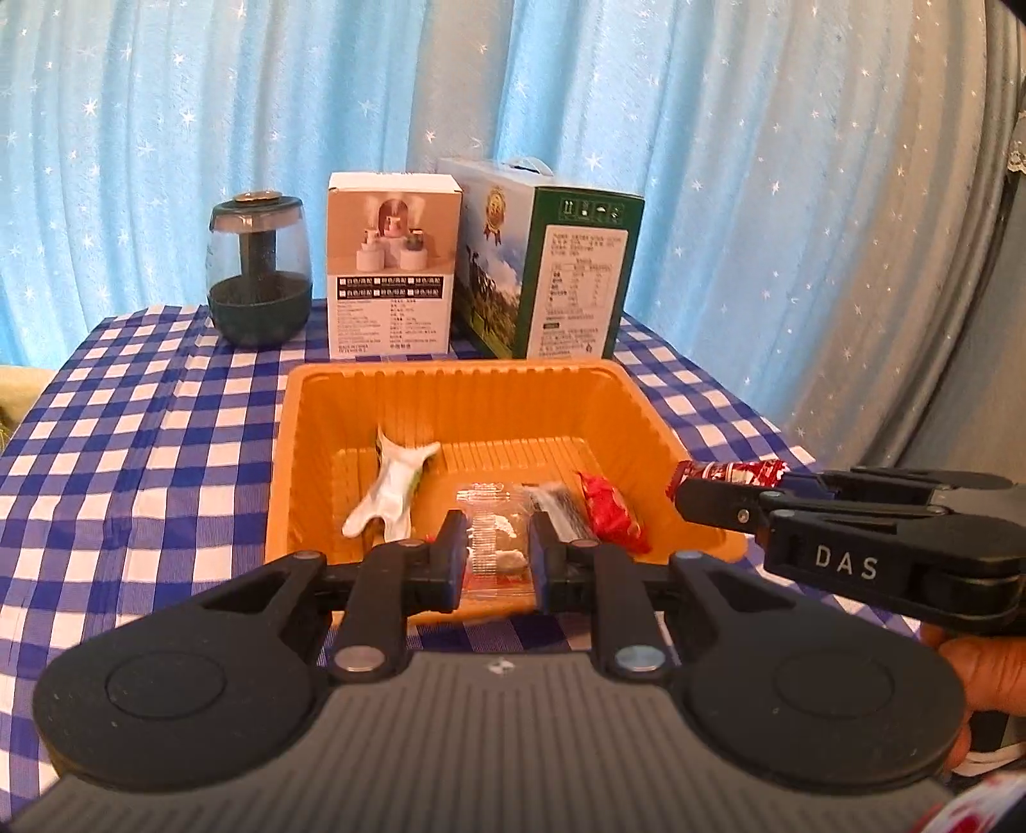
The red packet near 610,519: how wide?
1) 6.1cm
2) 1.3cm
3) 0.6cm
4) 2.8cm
4) 2.8cm
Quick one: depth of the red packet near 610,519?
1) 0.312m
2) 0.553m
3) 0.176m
1) 0.312m
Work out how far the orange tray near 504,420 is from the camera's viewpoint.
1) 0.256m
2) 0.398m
2) 0.398m
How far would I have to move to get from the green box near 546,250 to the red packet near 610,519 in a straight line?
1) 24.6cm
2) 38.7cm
1) 24.6cm
